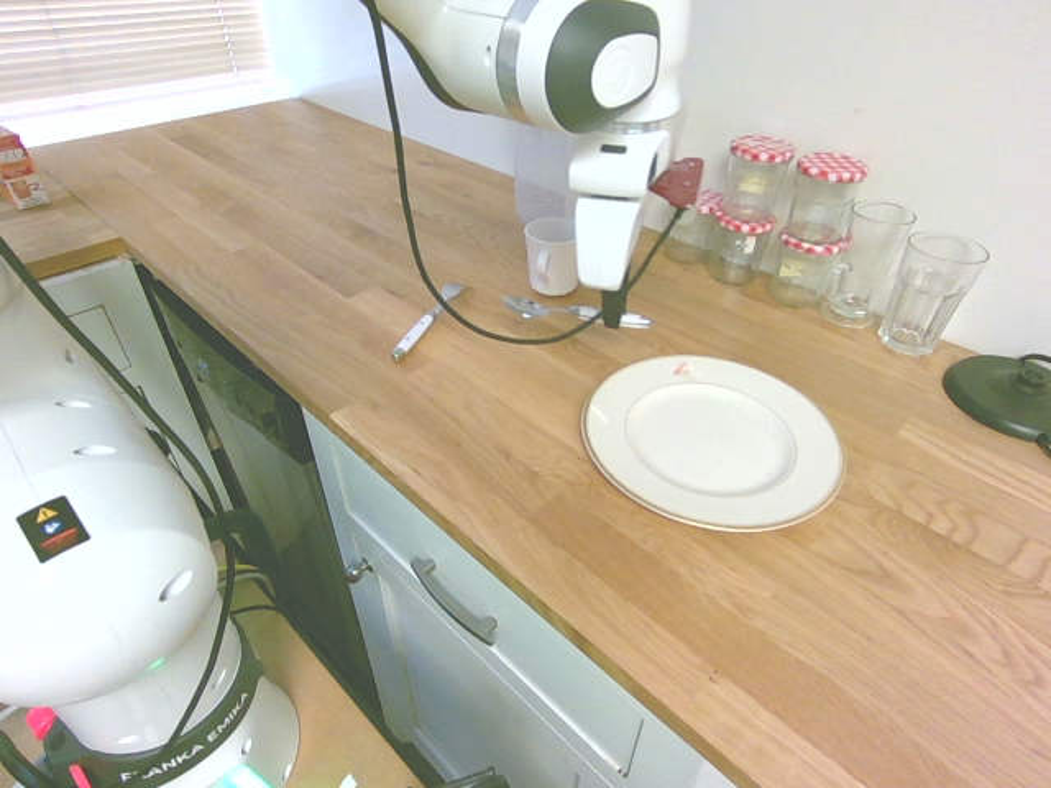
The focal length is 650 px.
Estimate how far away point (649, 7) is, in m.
0.447
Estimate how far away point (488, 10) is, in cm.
44.9
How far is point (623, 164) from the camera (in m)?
0.508
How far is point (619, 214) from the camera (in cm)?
51.7
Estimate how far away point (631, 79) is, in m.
0.453
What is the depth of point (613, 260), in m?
0.535
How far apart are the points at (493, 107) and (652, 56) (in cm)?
12.0
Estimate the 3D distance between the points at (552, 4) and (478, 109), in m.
0.108
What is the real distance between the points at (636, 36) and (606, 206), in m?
0.123
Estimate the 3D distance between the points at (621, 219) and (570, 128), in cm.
8.8
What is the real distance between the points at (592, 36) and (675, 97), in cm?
13.6
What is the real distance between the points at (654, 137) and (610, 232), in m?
0.085
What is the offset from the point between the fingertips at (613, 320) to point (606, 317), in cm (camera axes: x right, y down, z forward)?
-0.9, -0.2, -1.4
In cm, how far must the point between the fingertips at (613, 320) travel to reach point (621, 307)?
3.2
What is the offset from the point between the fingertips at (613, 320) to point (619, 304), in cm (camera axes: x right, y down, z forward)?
0.2, -1.3, -3.3
